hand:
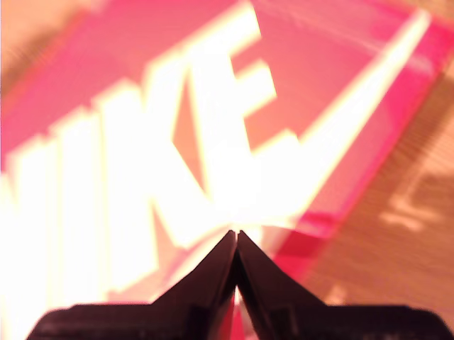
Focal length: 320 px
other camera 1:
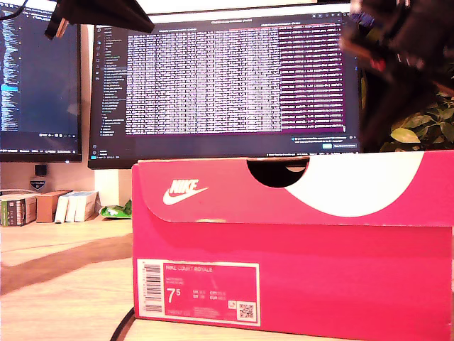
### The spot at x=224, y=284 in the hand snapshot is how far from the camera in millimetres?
The spot at x=224, y=284 in the hand snapshot sits about 90 mm away.

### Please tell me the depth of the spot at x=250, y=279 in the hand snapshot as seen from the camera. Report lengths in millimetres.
It's about 91 mm away.

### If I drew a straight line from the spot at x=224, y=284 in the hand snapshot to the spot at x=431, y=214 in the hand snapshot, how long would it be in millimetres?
About 170 mm.

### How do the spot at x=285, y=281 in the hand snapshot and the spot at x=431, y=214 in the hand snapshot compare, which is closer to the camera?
Looks like the spot at x=285, y=281 in the hand snapshot.

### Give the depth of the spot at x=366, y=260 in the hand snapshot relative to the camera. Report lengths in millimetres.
202 mm from the camera.

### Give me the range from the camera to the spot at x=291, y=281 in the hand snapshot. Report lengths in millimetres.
I'd estimate 89 mm.

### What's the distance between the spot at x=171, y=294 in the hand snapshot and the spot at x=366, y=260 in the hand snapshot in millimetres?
~157 mm

